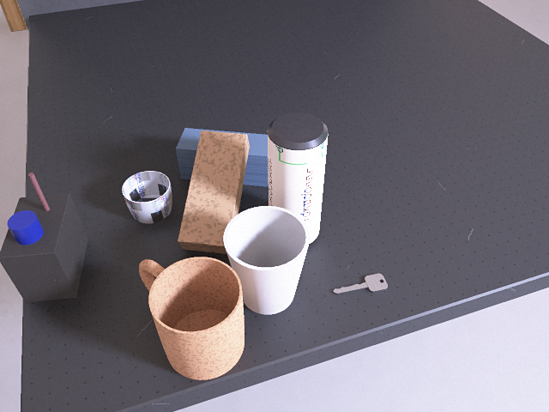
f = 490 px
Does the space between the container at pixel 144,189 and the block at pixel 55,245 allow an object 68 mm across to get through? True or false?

false

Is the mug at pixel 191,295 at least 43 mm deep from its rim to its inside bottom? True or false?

true

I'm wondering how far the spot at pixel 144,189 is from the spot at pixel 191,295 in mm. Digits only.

172

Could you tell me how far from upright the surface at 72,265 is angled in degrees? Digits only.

0

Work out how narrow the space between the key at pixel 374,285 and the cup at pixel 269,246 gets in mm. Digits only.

36

